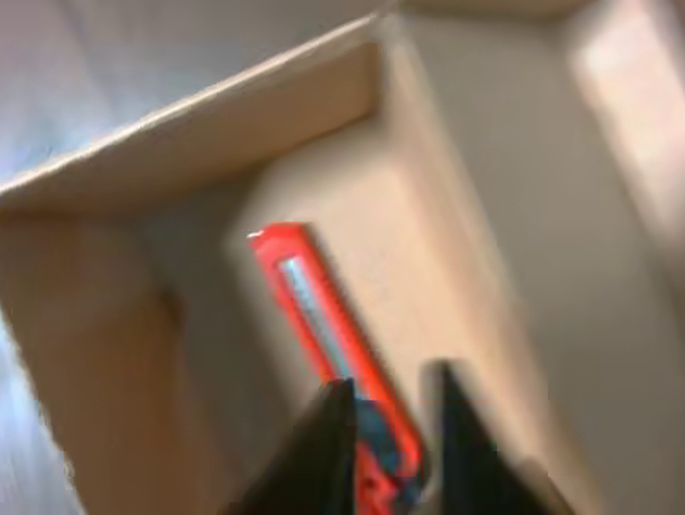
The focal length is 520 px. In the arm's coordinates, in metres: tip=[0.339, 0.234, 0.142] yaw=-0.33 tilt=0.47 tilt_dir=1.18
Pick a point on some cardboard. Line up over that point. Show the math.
Cardboard: pixel (485, 137)
Where the gripper would land: (381, 310)
Offset right in the image ~ 0.033 m
Offset up in the image ~ 0.066 m
Image right, in the arm's axes = (cos(yaw), sin(yaw)) = (cos(-0.33), sin(-0.33)) = (0.946, -0.324)
Image up, in the arm's axes = (-sin(yaw), cos(yaw)) = (0.324, 0.946)
Move = offset right * image right + offset up * image up = 0.033 * (0.946, -0.324) + 0.066 * (0.324, 0.946) = (0.053, 0.052) m
New position = tip + move = (0.339, 0.234) + (0.053, 0.052) = (0.392, 0.286) m
Length of the move = sqrt(0.053**2 + 0.052**2) = 0.074 m
Lined up before the move (within 0.02 m)? 0.074 >= 0.02, so no
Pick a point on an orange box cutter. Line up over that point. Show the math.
Orange box cutter: pixel (392, 429)
Where the gripper would land: (381, 310)
Offset right in the image ~ 0.005 m
Offset up in the image ~ -0.057 m
Image right, in the arm's axes = (cos(yaw), sin(yaw)) = (cos(-0.33), sin(-0.33)) = (0.946, -0.324)
Image up, in the arm's axes = (-sin(yaw), cos(yaw)) = (0.324, 0.946)
Move = offset right * image right + offset up * image up = 0.005 * (0.946, -0.324) + (-0.057) * (0.324, 0.946) = (-0.014, -0.056) m
New position = tip + move = (0.339, 0.234) + (-0.014, -0.056) = (0.325, 0.178) m
Length of the move = sqrt((-0.014)**2 + (-0.056)**2) = 0.058 m
Lined up before the move (within 0.02 m)? 0.058 >= 0.02, so no
